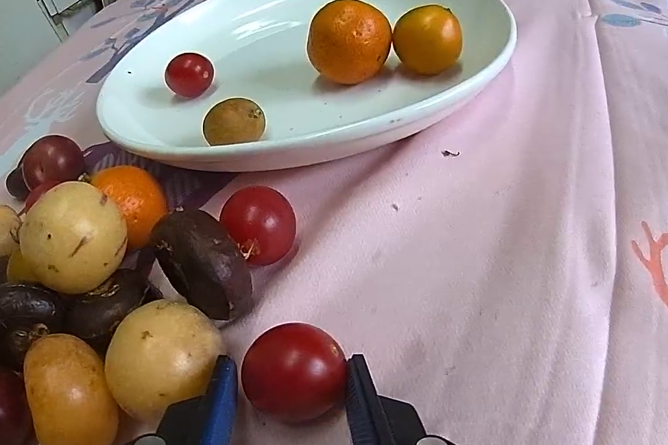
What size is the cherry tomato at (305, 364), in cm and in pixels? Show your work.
Physical size ≈ 2.9 cm
Edge pixels: (252, 403), (336, 343)
Size in pixels = √((336 − 252)² + (403 − 343)²) = 103 px
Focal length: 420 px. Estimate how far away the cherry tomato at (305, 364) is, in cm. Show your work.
Depth = focal length × physical size ÷ size in pixels = 420 × 2.9 ÷ 103 = 11.8 cm
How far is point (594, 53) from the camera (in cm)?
19.7
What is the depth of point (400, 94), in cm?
20.0
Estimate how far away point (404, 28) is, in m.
0.19
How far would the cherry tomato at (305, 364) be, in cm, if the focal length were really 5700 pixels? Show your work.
Depth = focal length × physical size ÷ size in pixels = 5700 × 2.9 ÷ 103 = 160.5 cm
